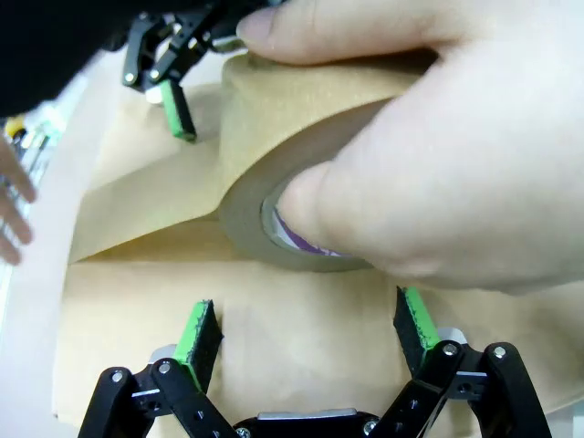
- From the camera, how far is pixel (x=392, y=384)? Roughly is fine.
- 12 cm
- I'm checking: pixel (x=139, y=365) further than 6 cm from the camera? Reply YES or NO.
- YES
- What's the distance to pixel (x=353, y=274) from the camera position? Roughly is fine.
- 16 cm
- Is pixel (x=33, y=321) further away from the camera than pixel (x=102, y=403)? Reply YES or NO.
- YES
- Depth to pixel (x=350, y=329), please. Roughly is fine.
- 14 cm
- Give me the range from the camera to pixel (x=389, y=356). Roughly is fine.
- 13 cm
